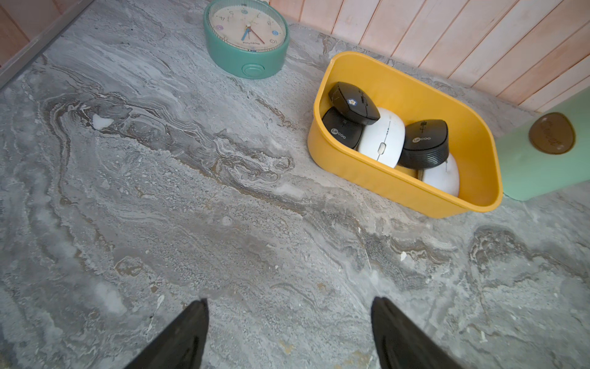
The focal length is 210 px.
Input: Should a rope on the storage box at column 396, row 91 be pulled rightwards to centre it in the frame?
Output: No.
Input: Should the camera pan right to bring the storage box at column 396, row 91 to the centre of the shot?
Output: Yes.
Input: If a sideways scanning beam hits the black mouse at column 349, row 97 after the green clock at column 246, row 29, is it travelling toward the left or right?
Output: Right.
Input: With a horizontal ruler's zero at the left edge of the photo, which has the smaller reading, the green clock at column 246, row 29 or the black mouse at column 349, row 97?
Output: The green clock.
